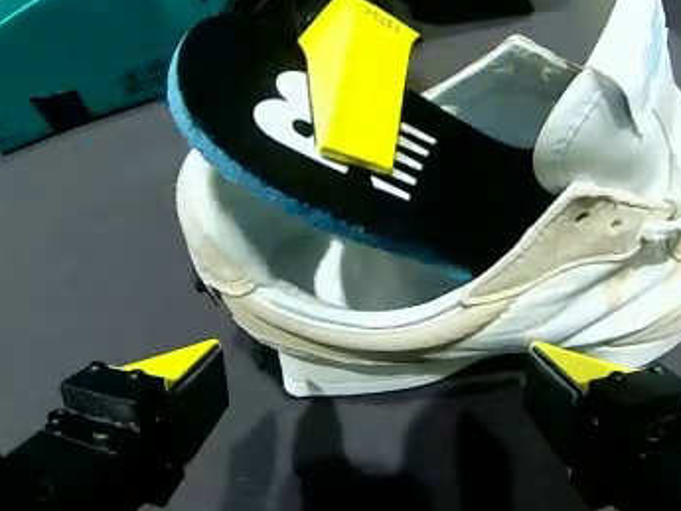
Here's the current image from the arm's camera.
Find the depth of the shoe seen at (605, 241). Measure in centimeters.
10
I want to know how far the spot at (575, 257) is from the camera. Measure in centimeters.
10
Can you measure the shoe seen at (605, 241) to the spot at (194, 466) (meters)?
0.21
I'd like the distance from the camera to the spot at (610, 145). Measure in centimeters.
8
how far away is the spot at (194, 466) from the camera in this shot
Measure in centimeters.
19
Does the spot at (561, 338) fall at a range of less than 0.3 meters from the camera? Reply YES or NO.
YES
